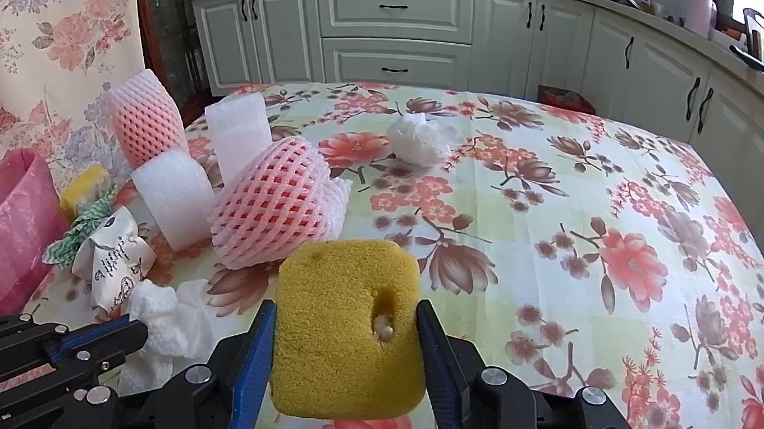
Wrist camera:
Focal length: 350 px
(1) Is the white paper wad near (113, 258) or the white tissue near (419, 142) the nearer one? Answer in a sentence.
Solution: Weighing the white paper wad near (113, 258) against the white tissue near (419, 142) for camera distance, the nearer is the white paper wad.
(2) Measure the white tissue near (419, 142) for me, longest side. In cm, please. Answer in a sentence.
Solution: The real-world length of the white tissue near (419, 142) comes to approximately 6.1 cm.
